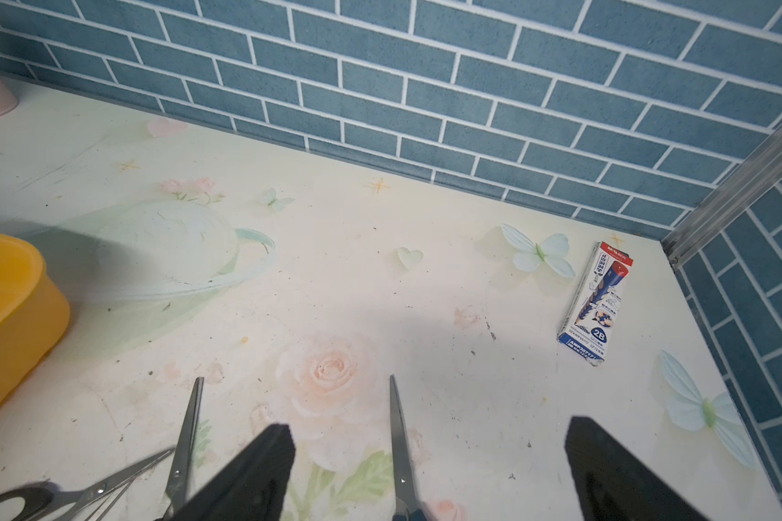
With respect to the fingers, the pencil box at (x=595, y=300) is located on the right.
The sideways and vertical offset from the gripper's axis to the steel blade at (x=401, y=448) is 1.9 cm to the left and 16.9 cm down.
Along the gripper's pointing direction, the pencil box at (x=595, y=300) lies ahead of the fingertips by 26.4 cm.
Counting only the direction the gripper points, the steel blade at (x=401, y=448) is ahead of the jaw tips by 10.8 cm.
